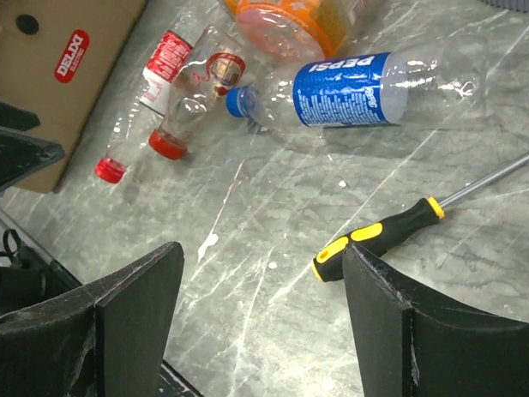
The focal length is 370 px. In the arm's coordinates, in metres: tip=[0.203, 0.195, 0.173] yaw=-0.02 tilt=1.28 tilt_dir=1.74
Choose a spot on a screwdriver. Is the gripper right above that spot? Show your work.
Screwdriver: at (383, 235)
Where the gripper would land: (385, 293)
Error right in the picture: about 0.009 m
Error up in the picture: about 0.038 m
Picture right, in the arm's axes = (cos(yaw), sin(yaw)) = (cos(-0.02), sin(-0.02)) = (1.000, -0.020)
Picture up, in the arm's axes = (-sin(yaw), cos(yaw)) = (0.020, 1.000)
Move = error right * picture right + error up * picture up = 0.009 * (1.000, -0.020) + 0.038 * (0.020, 1.000) = (0.010, 0.038) m
New position = tip + move = (0.203, 0.195) + (0.010, 0.038) = (0.213, 0.233) m
Distance to move = sqrt(0.010^2 + 0.038^2) = 0.039 m
Lined up (within 0.02 m)? 0.039 >= 0.02, so no
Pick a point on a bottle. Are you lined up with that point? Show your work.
Bottle: at (416, 86)
Where the gripper would land: (385, 293)
Error right in the picture: about 0.051 m
Error up in the picture: about 0.126 m
Picture right, in the arm's axes = (cos(yaw), sin(yaw)) = (cos(-0.02), sin(-0.02)) = (1.000, -0.020)
Picture up, in the arm's axes = (-sin(yaw), cos(yaw)) = (0.020, 1.000)
Move = error right * picture right + error up * picture up = 0.051 * (1.000, -0.020) + 0.126 * (0.020, 1.000) = (0.054, 0.125) m
New position = tip + move = (0.203, 0.195) + (0.054, 0.125) = (0.257, 0.320) m
Distance to move = sqrt(0.054^2 + 0.125^2) = 0.136 m
Lined up (within 0.02 m)? 0.136 >= 0.02, so no
